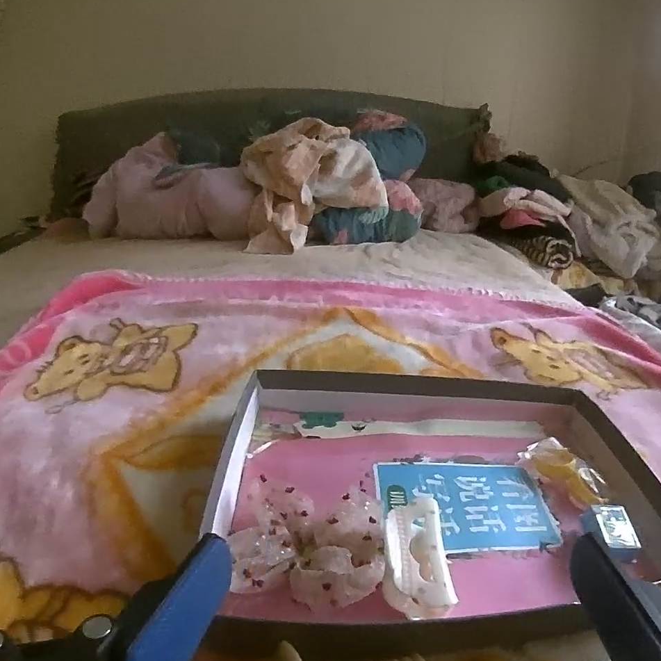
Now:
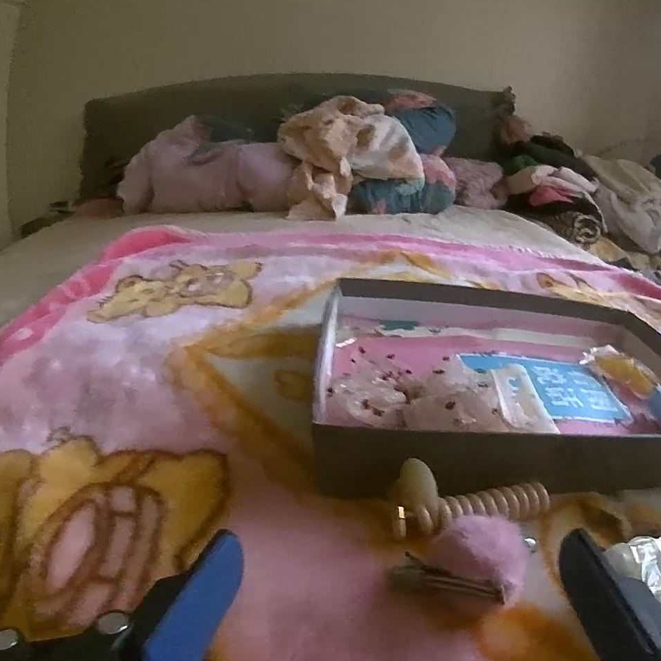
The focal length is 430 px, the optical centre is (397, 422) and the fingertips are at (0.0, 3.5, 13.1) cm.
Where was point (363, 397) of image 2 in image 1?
[244, 566]
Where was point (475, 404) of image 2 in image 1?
[356, 581]
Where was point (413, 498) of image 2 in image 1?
out of view
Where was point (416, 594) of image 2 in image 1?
out of view
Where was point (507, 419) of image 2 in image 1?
[397, 584]
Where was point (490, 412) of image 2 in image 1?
[373, 586]
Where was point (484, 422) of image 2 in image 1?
[363, 600]
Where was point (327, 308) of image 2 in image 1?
[241, 409]
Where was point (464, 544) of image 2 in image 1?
out of view
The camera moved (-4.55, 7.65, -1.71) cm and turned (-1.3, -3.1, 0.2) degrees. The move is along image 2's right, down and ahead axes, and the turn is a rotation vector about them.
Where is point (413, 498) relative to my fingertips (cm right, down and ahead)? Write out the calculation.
Match in image 1: out of view, so can't triangulate
Depth ≈ 17.9 cm
Right of the camera = (x − centre x) × depth ÷ focal length = (413 − 397) × 17.9 ÷ 430 = 0.7 cm
Down from the camera = (y − centre y) × depth ÷ focal length = (498 − 422) × 17.9 ÷ 430 = 3.2 cm
From the fingertips = (right, down, depth) − fingertips = (0.7, 3.2, 17.9) − (0.0, 3.5, 13.1) = (0.7, -0.3, 4.8) cm
Between the fingers? no
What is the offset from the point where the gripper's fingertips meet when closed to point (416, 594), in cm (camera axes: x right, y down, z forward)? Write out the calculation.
Match in image 1: out of view, so can't triangulate
Depth ≈ 15.7 cm
Right of the camera ≈ 0.8 cm
Down from the camera ≈ 6.7 cm
From the fingertips = (right, down, depth) − fingertips = (0.8, 6.7, 15.7) − (0.0, 3.5, 13.1) = (0.8, 3.2, 2.6) cm
Between the fingers? no
